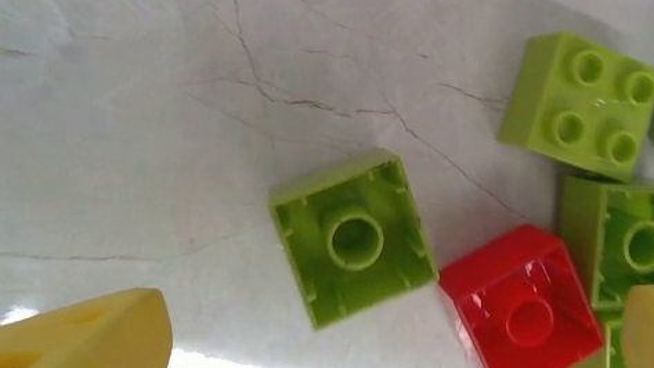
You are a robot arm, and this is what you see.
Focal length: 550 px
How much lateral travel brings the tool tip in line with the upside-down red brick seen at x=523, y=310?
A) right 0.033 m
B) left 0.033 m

A

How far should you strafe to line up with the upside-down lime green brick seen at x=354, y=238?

Left 0.009 m.

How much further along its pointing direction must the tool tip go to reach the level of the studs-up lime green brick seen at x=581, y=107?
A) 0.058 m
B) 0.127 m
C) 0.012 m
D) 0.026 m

A

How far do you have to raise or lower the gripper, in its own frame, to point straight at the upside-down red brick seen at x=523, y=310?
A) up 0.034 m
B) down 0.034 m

B

